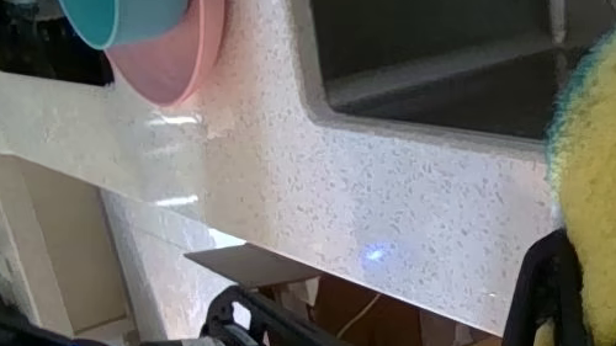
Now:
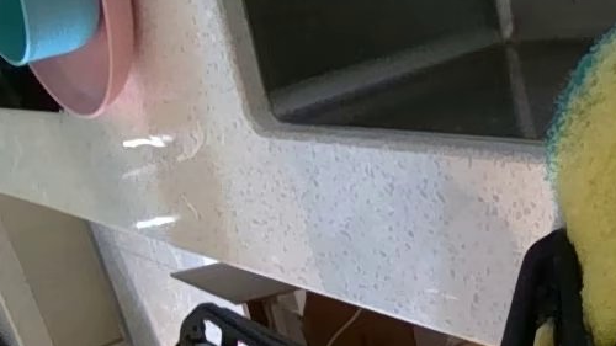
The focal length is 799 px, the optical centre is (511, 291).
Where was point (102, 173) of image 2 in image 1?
[141, 149]
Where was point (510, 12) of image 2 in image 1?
[563, 19]
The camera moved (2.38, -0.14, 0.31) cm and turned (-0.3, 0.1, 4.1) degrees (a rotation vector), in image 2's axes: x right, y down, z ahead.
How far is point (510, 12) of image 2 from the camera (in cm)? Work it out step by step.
Same point in image 1: (563, 19)
Lens distortion: small
With the camera's turn undone = (563, 19) rotated by (0.3, -0.1, -4.1) degrees = (542, 11)
Shift in x = 542 − 510 = 32 px
Pixels from centre = 542 − 511 = 31 px
Depth = (focal length × move right − pixels from centre × move ahead) ÷ shift = (799 × 2.38 − 31 × 0.31) ÷ 32 = (1901.62 − 9.61) ÷ 32 = 1892.01 ÷ 32 = 59.1 cm
